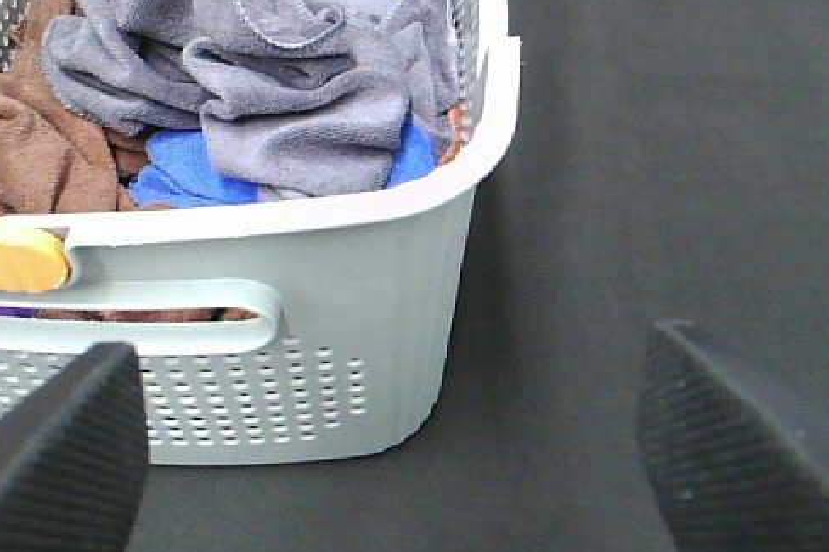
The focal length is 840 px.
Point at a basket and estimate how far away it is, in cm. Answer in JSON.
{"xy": [355, 294], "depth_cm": 25.6}
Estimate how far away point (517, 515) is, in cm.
35.5
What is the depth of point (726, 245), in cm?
44.9
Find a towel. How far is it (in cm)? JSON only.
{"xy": [270, 56], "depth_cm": 38.6}
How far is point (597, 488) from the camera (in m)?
0.36
